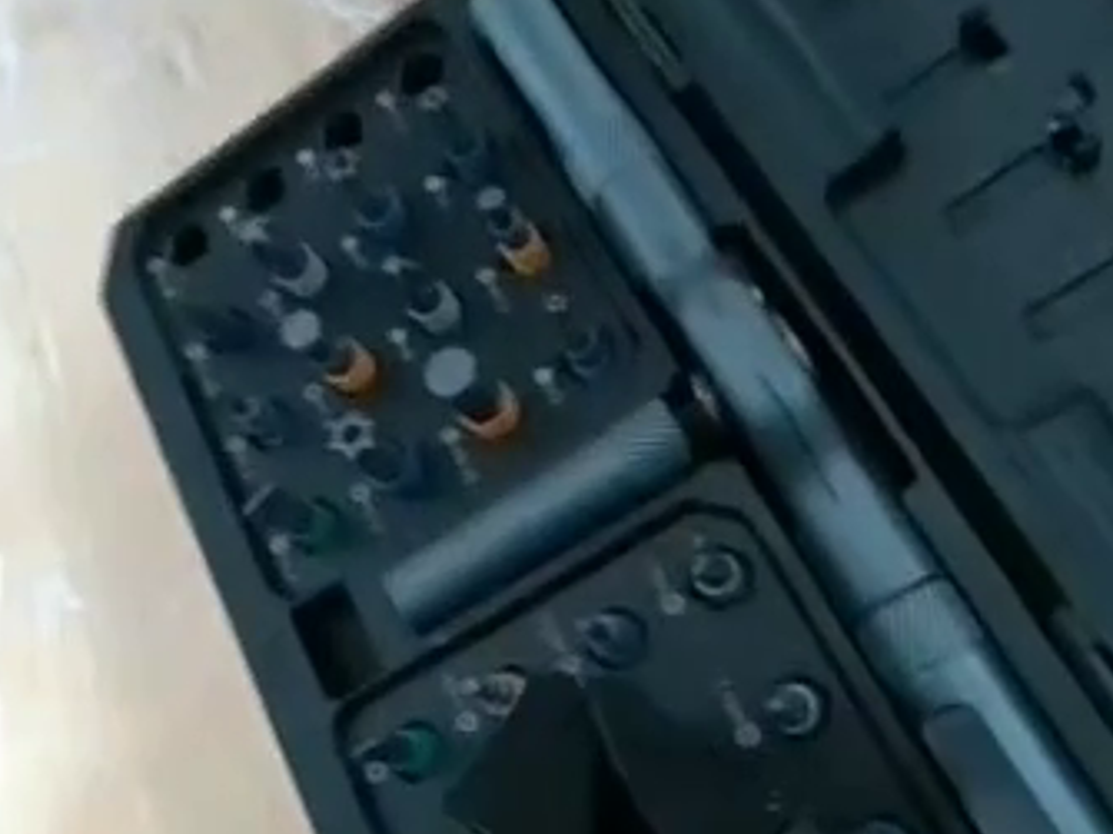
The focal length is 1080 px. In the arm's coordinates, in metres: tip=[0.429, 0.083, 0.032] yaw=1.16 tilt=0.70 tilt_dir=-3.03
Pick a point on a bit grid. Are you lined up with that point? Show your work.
Bit grid: pixel (426, 357)
Where the gripper would land if lowered straight down: (682, 762)
Gap right in the image ≈ -0.032 m
Gap up in the image ≈ 0.058 m
Image right, in the arm's axes = (cos(yaw), sin(yaw)) = (cos(1.16), sin(1.16)) = (0.399, 0.917)
Image up, in the arm's axes = (-sin(yaw), cos(yaw)) = (-0.917, 0.399)
Move = gap right × image right + gap up × image up = -0.032 × (0.399, 0.917) + 0.058 × (-0.917, 0.399) = (-0.066, -0.006) m
Target = tip + move = (0.429, 0.083) + (-0.066, -0.006) = (0.363, 0.077) m
Distance to move = √((-0.066)² + (-0.006)²) = 0.066 m
Lined up (within 0.02 m)? 0.066 ≥ 0.02, so no
